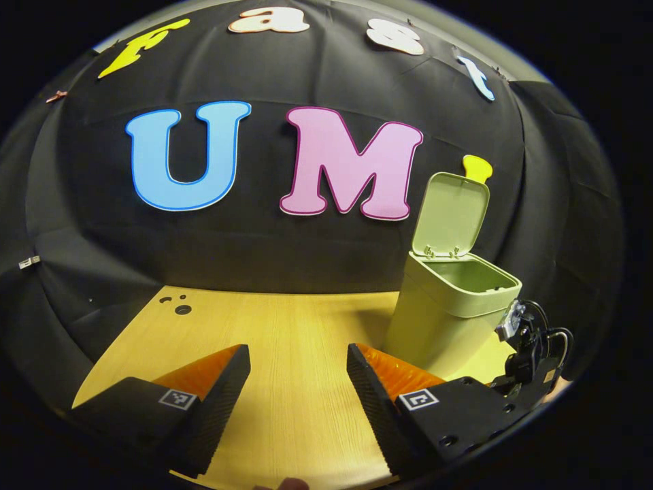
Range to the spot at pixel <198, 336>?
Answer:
42.2 cm.
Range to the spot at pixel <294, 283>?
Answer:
62.5 cm.
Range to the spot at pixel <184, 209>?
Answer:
44.2 cm.
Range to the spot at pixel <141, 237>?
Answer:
45.4 cm.
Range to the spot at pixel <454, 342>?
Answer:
28.9 cm.
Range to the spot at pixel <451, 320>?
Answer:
28.0 cm.
